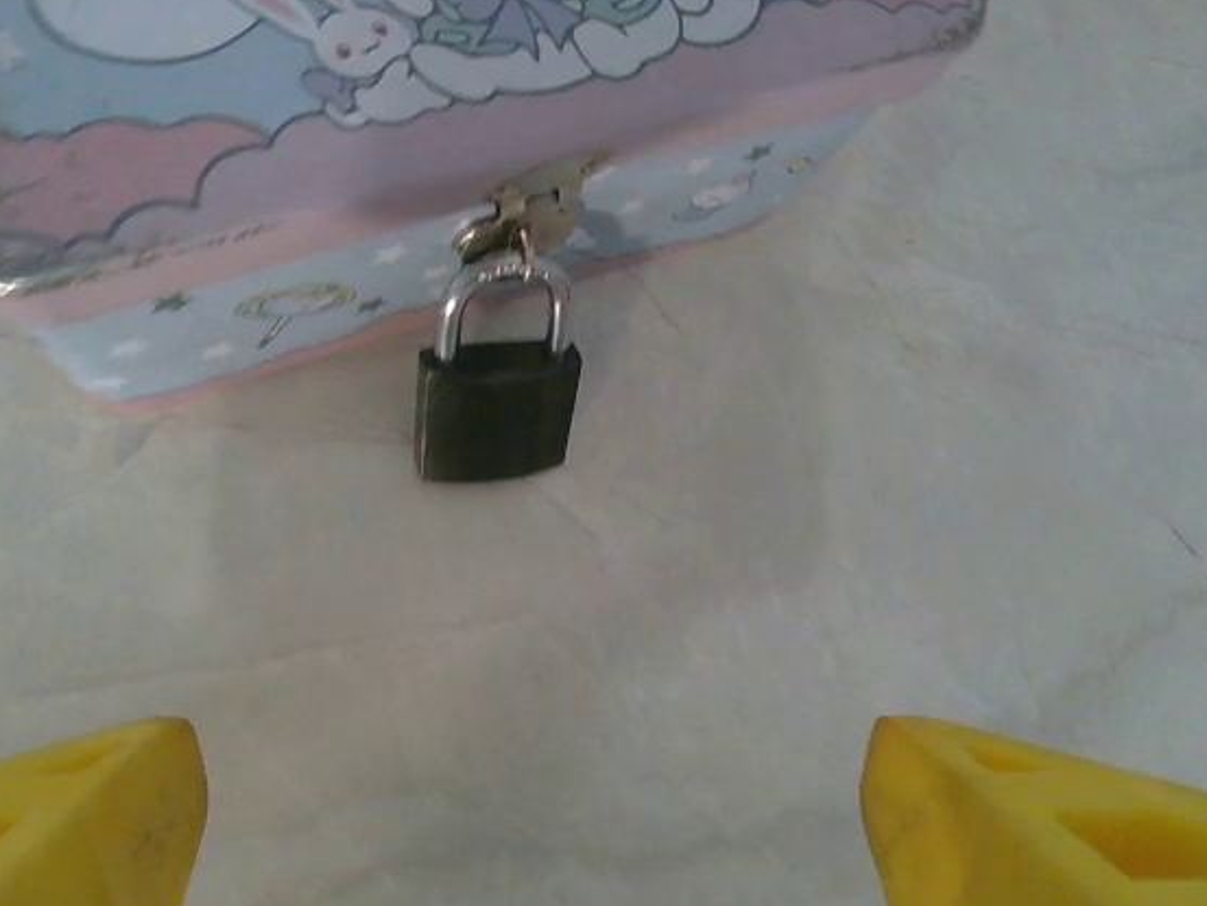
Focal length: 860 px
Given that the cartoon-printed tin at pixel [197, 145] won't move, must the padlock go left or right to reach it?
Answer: Left
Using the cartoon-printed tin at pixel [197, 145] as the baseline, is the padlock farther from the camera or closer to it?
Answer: Farther
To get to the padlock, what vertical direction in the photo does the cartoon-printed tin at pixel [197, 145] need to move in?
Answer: Down
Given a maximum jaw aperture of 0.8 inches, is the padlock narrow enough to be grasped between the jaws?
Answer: No
